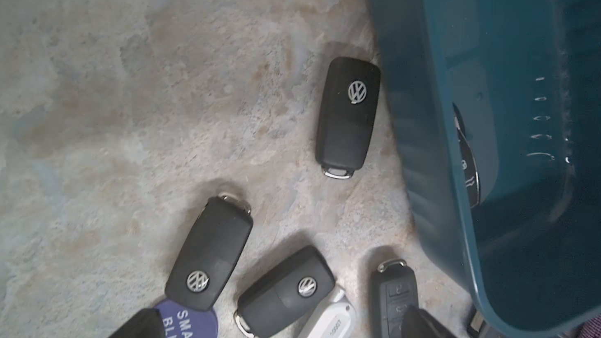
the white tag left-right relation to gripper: right
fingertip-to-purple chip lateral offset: left: 63 mm
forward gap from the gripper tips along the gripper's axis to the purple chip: 50 mm
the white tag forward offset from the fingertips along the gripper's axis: 56 mm
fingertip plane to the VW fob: 58 mm
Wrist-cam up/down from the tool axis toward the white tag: down
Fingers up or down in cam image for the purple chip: down
